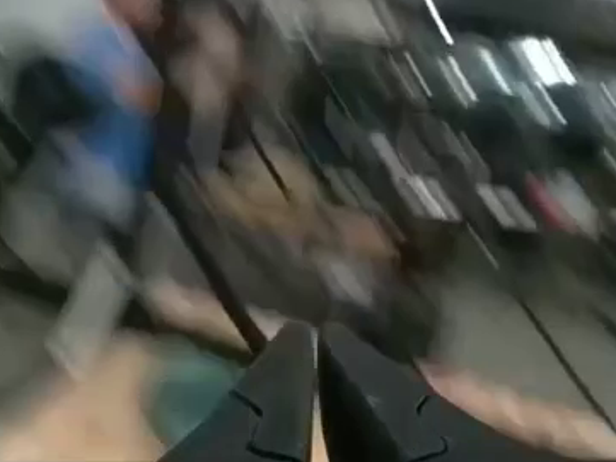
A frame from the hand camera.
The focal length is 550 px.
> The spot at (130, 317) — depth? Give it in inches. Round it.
30 in
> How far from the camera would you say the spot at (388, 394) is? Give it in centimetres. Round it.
7 cm
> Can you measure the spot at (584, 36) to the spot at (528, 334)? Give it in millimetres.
1987 mm
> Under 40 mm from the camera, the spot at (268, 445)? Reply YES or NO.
NO
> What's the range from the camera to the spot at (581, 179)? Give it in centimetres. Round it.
417 cm
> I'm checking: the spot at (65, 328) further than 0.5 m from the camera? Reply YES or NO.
YES
